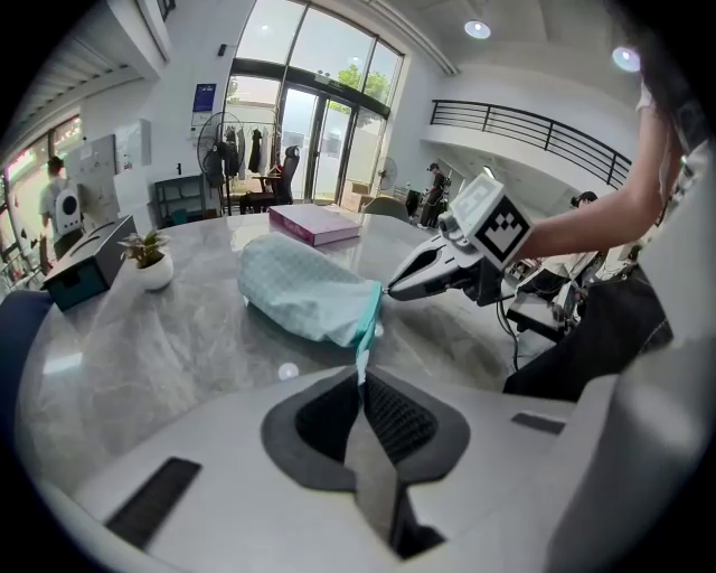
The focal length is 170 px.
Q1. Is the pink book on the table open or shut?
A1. Shut

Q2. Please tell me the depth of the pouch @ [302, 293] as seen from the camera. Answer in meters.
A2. Estimated at 0.18 meters.

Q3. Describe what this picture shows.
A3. Two grippers are at a soft, light teal fabric item on a grey marbled table, with a book, a small potted plant and a box nearby in a bright room with people in the background.

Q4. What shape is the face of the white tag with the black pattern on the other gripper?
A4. Square

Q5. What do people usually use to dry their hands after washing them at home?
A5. A towel

